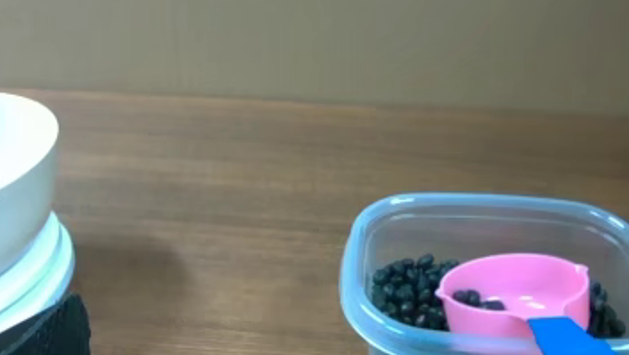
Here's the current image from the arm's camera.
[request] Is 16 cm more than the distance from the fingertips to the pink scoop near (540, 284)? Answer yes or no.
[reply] no
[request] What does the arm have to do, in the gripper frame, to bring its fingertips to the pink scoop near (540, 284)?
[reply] 9.3 cm right / 14.3 cm down / 18.2 cm forward
